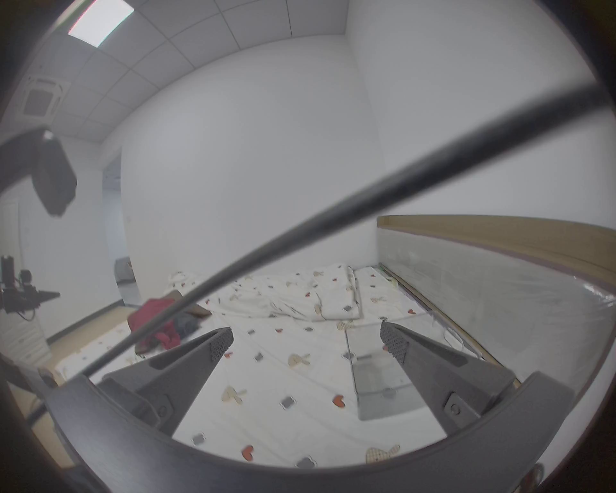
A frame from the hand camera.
> Looking at this photo, what's the depth of the spot at column 379, row 281?
3.5 feet.
> In this picture, how far from the camera is the spot at column 275, row 232?
4.4 feet.
> What depth does the camera see the spot at column 174, row 199 at?
4.6 feet.
> Which object has the greater depth, the spot at column 318, row 266 or the spot at column 439, row 307?
The spot at column 318, row 266.
> Compute the depth difference, the spot at column 319, row 163 minus the spot at column 213, row 297.
0.7 feet.
> What's the as-the-crow-flies distance from the spot at column 379, row 281 to the spot at column 174, row 199?
6.6 feet.
